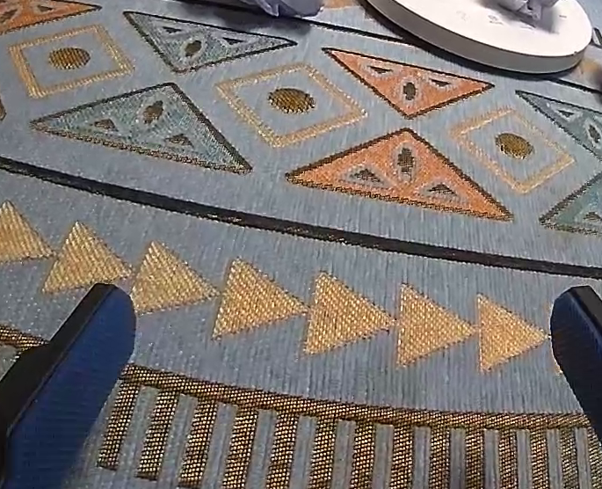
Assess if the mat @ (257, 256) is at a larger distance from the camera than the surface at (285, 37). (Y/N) N
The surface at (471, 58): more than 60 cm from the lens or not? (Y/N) N
